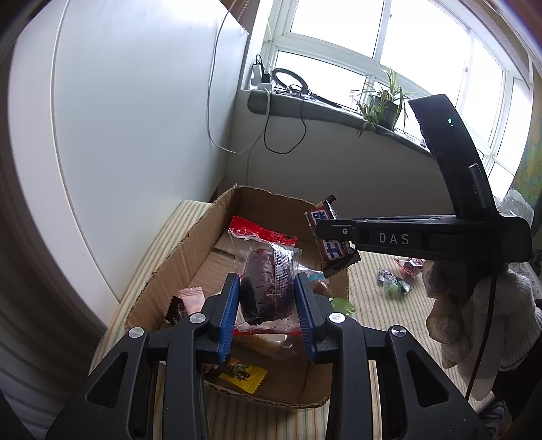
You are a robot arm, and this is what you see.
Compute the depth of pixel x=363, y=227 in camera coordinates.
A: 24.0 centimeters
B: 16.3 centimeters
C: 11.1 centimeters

C

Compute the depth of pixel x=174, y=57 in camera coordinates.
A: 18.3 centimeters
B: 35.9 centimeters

A

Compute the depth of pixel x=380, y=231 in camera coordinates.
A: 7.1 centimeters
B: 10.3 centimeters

B

